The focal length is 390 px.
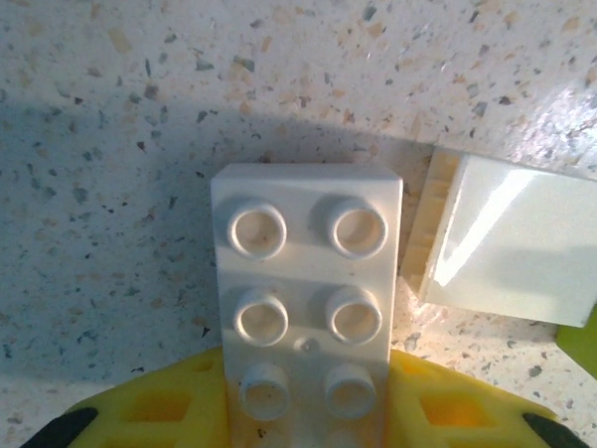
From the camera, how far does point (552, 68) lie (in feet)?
0.27

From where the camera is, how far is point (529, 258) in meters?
0.08

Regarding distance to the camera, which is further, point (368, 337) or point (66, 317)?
point (66, 317)

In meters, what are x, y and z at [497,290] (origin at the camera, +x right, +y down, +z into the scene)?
(0.042, 0.014, 0.080)

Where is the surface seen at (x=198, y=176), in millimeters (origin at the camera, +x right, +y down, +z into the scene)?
(-23, -11, 88)

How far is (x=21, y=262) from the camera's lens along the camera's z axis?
3.65 inches

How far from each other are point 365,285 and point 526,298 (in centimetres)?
3.8

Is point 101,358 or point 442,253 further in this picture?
point 101,358

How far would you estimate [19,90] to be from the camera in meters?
0.08

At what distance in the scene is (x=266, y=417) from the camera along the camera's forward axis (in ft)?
0.24

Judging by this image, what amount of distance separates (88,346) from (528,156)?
0.387 feet

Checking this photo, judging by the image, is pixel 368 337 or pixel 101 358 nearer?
pixel 368 337

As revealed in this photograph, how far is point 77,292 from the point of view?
0.10 meters

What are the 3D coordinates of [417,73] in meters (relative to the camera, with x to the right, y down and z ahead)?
(0.026, -0.032, 0.083)

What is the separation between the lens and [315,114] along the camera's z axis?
8.5cm

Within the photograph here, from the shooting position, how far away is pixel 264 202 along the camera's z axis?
0.07 meters

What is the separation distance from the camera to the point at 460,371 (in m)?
0.10

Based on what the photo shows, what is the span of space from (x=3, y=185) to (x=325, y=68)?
0.08 meters

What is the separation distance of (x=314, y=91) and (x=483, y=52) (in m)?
0.04

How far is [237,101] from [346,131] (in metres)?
0.02

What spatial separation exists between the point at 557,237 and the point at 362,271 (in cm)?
4.2
